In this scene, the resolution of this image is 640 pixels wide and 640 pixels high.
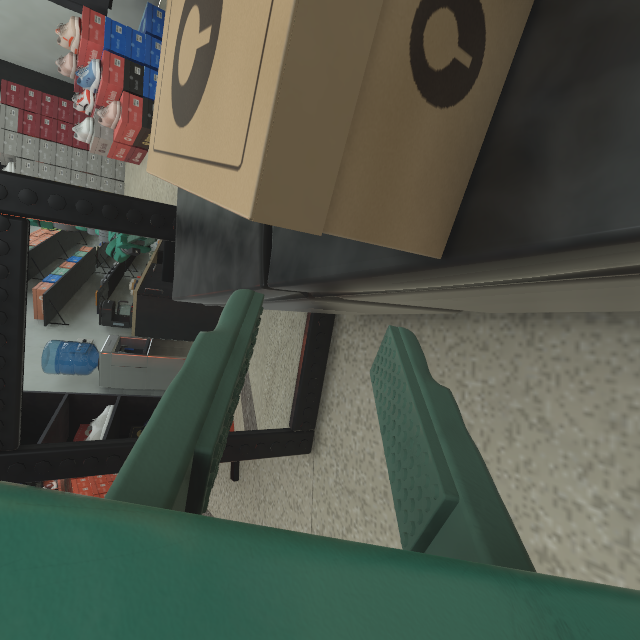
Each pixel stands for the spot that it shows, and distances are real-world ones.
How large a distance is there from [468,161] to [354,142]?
7.4cm

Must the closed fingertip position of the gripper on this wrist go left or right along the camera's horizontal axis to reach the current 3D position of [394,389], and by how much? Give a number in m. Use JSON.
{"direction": "right", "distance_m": 0.022}

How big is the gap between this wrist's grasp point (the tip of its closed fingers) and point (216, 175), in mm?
83

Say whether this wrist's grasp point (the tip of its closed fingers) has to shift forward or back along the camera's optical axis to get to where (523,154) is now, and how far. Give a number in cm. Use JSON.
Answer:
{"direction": "forward", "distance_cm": 3.3}

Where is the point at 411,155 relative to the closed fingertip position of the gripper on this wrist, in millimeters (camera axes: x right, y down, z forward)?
(42, -75, 25)

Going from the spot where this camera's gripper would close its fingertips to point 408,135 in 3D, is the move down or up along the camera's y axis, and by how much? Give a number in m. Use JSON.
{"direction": "up", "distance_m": 0.082}

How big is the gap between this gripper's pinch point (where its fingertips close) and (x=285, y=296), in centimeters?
30.8

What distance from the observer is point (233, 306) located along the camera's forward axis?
115 mm

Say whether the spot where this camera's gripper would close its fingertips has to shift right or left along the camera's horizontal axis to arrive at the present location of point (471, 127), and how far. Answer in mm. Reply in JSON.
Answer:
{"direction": "right", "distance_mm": 74}

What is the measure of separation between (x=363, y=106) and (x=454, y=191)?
0.073 metres

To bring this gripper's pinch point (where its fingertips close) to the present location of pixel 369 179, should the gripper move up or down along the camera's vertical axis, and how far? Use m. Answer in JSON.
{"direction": "up", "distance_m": 0.062}

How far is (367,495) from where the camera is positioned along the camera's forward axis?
33.21 inches

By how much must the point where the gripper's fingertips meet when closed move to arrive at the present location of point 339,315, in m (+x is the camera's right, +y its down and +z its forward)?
(0.049, -0.012, 0.801)

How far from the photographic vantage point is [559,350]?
54.4 cm

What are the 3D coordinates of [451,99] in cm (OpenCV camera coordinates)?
(6.0, -10.0, 17.1)

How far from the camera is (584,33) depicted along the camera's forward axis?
0.527 ft

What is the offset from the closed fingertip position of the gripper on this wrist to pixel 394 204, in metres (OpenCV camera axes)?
(0.035, -0.055, 0.031)

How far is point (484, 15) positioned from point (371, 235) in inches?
4.12

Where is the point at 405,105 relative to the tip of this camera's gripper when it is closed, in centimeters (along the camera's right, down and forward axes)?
(3.6, -9.1, 1.3)

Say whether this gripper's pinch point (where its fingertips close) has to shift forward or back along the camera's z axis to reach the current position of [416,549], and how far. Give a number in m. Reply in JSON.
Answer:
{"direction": "back", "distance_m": 0.065}
